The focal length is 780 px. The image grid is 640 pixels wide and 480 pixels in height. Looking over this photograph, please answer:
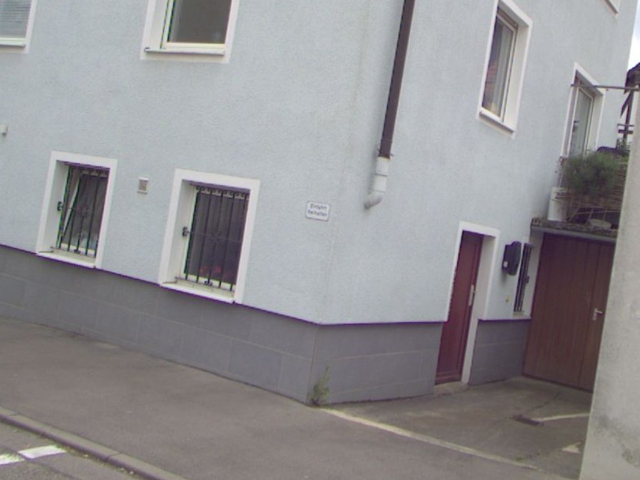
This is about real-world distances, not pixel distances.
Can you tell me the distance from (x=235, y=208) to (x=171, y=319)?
1209 millimetres

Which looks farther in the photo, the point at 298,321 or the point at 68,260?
the point at 68,260

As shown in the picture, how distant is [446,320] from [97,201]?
4020 millimetres

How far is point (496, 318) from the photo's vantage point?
32.5 feet

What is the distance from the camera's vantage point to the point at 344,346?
7085mm

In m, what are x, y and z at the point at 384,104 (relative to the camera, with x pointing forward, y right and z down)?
(6.96, 0.59, -1.18)

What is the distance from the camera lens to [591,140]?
12590 millimetres

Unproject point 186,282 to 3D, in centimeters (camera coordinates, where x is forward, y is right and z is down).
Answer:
(780, -129, 40)

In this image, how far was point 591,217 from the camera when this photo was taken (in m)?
10.6

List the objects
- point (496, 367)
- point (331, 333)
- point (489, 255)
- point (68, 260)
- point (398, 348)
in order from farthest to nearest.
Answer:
point (496, 367)
point (489, 255)
point (68, 260)
point (398, 348)
point (331, 333)

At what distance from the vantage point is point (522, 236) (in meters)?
10.2

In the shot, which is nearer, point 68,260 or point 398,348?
point 398,348

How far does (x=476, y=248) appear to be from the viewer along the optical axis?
9.55 metres

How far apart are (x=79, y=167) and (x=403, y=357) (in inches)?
160

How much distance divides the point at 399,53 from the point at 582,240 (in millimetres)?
5176

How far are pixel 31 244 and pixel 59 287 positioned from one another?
0.63m

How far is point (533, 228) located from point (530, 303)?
1.20 metres

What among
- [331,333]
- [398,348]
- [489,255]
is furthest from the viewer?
[489,255]

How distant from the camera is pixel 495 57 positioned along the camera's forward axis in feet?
31.7

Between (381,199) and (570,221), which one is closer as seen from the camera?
(381,199)

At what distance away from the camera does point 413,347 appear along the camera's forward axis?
26.8ft

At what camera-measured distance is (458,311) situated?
30.8ft

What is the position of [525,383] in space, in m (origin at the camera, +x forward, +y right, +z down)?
(10.62, 2.86, 1.92)
